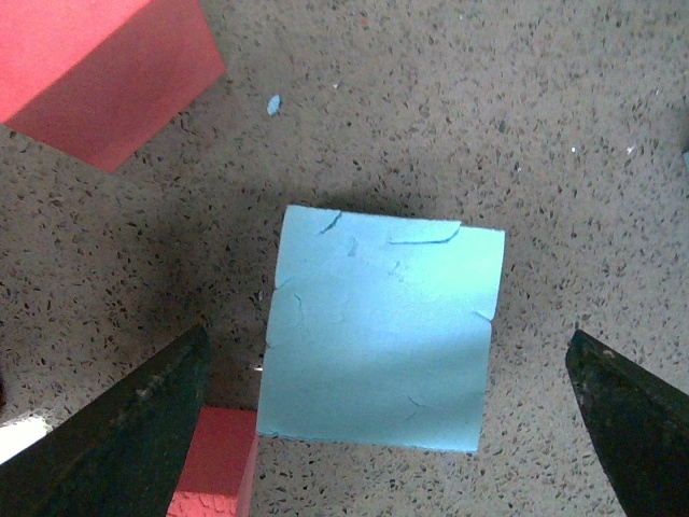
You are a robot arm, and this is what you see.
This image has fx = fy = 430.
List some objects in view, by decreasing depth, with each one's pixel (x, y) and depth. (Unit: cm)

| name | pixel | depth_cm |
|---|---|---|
| red block | [216, 477] | 11.4 |
| red block | [92, 81] | 11.2 |
| light blue block | [379, 329] | 11.1 |

